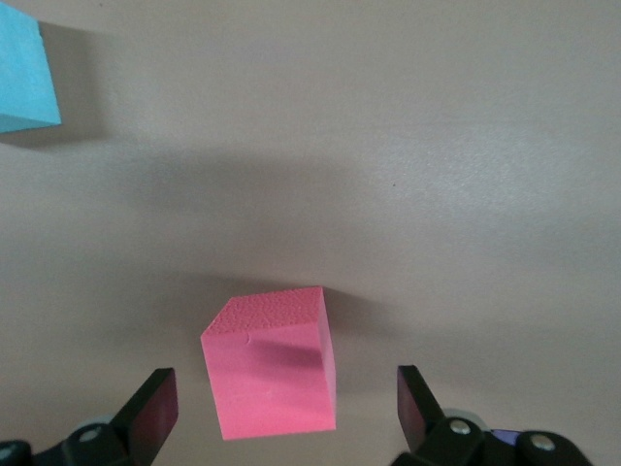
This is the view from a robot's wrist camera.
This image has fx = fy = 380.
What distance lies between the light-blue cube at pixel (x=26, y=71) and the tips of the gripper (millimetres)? 218 mm.
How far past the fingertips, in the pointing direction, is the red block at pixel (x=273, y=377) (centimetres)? 1.5 cm.
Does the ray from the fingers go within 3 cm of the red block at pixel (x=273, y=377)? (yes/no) Yes.
